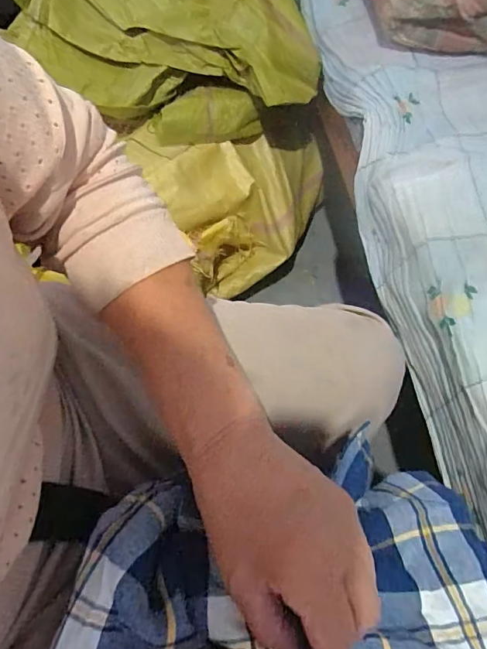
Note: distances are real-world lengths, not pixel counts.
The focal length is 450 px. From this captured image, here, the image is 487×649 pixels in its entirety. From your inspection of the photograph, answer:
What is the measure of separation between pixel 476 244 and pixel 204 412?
0.353 meters

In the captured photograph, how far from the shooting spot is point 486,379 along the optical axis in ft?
1.275

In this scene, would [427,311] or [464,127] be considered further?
[464,127]

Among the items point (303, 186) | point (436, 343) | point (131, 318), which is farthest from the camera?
point (303, 186)

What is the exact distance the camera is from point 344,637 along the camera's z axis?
0.731 ft

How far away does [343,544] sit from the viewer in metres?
0.223

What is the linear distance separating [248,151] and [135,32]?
0.861 ft

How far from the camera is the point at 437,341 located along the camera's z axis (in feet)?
1.448

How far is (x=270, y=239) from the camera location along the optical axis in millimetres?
813

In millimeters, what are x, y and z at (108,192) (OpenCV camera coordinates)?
(-81, -81, 266)

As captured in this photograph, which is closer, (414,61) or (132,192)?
(132,192)

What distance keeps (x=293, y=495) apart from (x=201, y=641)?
0.093 metres

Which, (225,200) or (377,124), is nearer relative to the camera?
(377,124)

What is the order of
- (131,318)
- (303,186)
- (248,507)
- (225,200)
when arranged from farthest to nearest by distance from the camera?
(303,186), (225,200), (131,318), (248,507)

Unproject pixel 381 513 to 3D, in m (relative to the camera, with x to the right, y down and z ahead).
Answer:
(0.100, 0.132, 0.343)

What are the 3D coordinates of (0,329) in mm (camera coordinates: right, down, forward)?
(-110, 0, 212)

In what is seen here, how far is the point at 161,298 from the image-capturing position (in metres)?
0.268

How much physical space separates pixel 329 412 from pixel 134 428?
0.157 m

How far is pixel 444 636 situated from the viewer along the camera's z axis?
0.292 meters

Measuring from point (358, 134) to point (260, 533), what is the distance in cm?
53.1

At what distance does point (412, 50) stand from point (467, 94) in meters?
0.114

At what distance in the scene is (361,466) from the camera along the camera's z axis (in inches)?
13.89

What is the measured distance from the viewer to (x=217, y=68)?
68.1 cm
